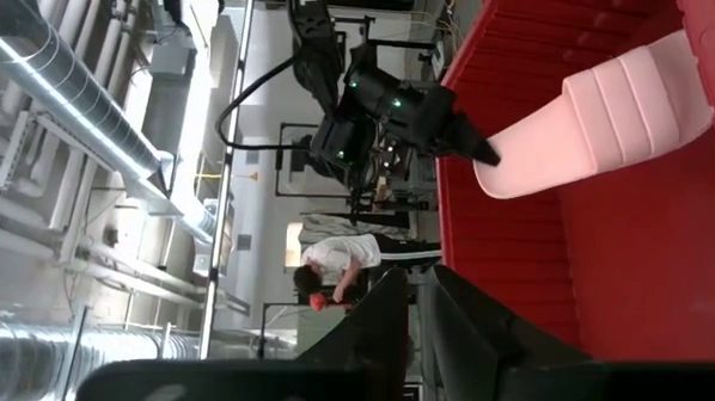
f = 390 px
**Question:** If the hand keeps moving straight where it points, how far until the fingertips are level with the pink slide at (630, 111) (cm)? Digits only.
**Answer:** 25.0

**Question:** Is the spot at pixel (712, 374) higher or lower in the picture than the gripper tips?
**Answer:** lower

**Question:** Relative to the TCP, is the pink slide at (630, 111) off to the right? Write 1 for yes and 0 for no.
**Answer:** 1

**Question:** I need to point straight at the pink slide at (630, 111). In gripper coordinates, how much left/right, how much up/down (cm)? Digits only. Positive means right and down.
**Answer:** [20.3, -2.9]

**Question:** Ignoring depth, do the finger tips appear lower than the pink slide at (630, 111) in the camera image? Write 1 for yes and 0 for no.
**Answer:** 1

